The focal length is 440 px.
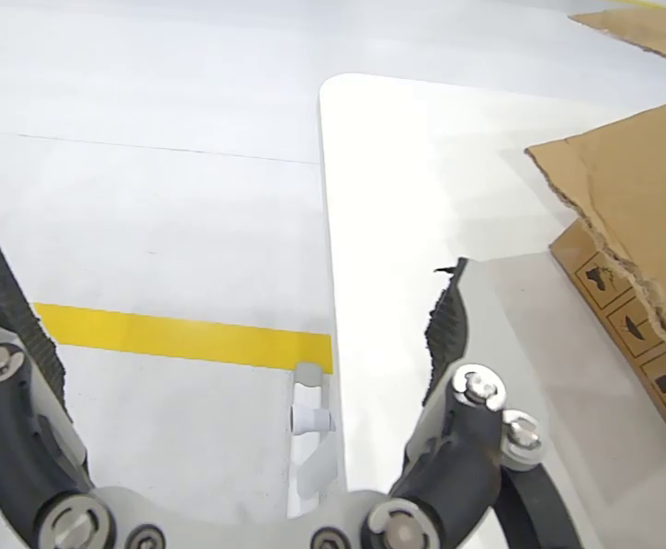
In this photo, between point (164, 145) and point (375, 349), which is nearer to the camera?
point (375, 349)

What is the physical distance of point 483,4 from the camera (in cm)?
228.2

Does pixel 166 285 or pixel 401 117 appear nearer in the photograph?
pixel 401 117

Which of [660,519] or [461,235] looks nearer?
[660,519]

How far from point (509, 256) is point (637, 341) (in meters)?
0.099

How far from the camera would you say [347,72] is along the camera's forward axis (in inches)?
67.29

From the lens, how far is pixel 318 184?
52.61 inches

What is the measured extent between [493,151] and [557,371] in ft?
0.729

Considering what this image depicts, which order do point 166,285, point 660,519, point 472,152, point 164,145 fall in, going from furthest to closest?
point 164,145 → point 166,285 → point 472,152 → point 660,519

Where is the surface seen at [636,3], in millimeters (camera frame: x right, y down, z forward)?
(1757, -1565, 2709)

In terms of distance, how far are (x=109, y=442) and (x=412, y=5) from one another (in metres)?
2.249

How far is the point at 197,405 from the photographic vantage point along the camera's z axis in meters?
0.914

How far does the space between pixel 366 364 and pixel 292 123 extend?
4.312 feet

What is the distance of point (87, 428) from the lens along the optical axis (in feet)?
2.716

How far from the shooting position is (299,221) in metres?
1.243

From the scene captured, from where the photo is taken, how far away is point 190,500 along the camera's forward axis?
82.1cm

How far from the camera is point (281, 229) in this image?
1215 millimetres

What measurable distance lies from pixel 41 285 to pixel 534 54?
2.195 m

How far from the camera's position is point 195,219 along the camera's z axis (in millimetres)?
1162

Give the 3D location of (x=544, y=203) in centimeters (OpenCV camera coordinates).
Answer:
(18.4, -6.4, 42.8)

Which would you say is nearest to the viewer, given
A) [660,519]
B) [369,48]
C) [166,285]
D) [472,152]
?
[660,519]

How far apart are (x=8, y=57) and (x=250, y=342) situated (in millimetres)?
1422

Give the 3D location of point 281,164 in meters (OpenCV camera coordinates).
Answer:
(-0.154, -0.338, 1.348)
